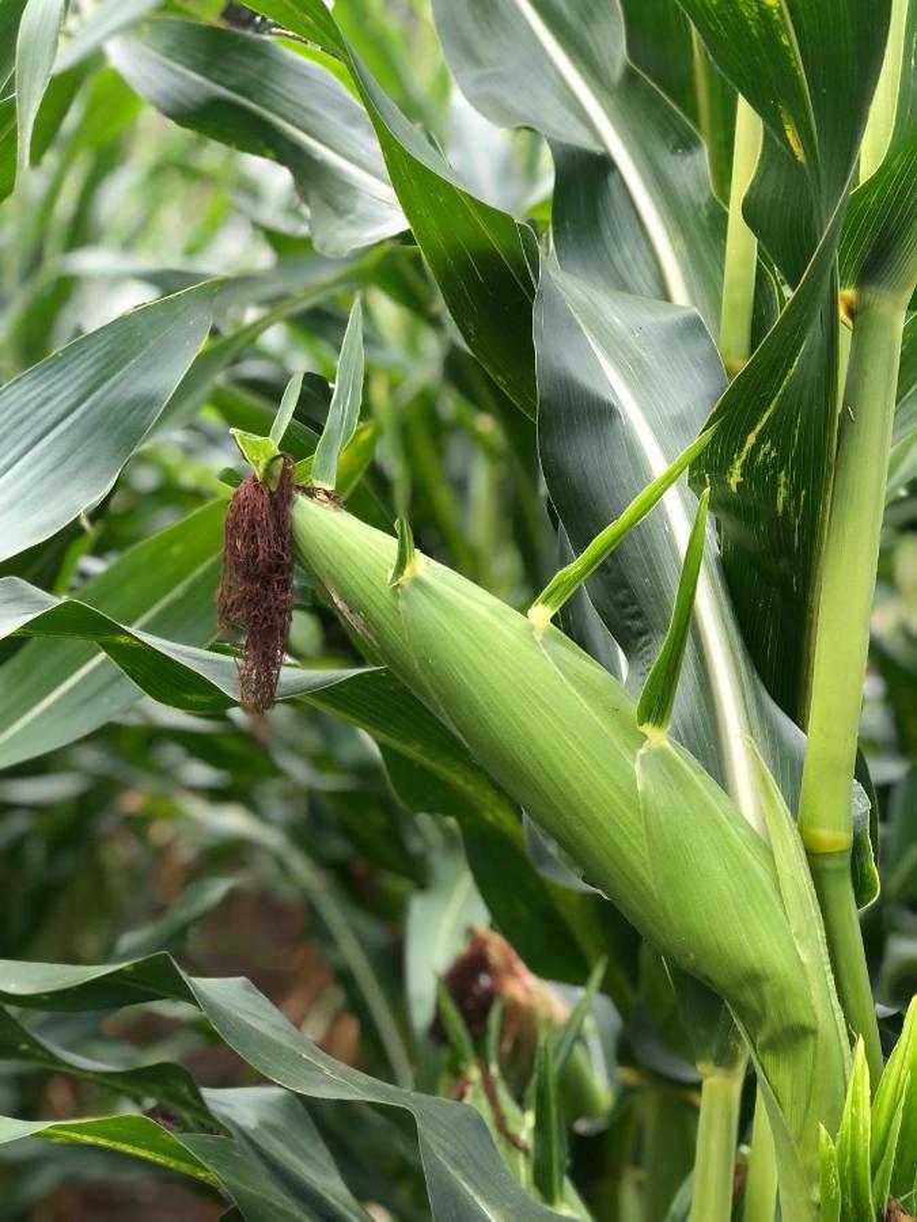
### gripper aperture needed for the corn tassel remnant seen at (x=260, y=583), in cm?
2.4

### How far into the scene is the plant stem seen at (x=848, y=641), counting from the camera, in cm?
68.9

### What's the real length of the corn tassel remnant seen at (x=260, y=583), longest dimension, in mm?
89

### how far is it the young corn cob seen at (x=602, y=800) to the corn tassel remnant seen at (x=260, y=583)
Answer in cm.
14.3

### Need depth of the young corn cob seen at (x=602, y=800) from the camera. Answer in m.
0.650

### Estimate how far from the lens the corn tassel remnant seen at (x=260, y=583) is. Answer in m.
0.695

